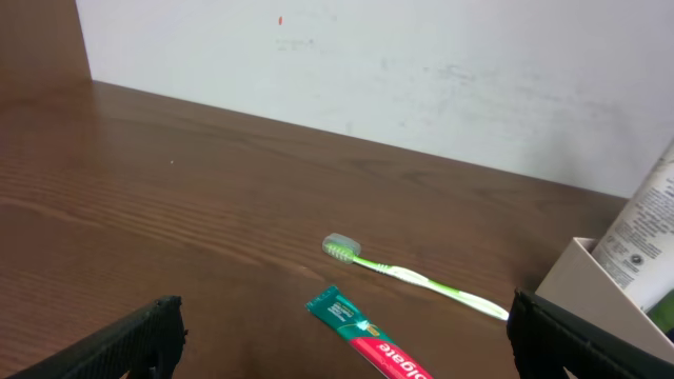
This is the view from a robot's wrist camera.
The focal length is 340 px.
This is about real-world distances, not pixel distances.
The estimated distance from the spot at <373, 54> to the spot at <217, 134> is 28.1 cm.
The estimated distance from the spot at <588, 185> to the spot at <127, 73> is 86.6 cm.
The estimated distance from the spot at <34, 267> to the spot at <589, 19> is 71.2 cm.
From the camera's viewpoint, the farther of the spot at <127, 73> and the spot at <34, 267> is the spot at <127, 73>.
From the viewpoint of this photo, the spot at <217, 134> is 54.5 cm away.
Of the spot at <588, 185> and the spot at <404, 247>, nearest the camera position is the spot at <404, 247>.
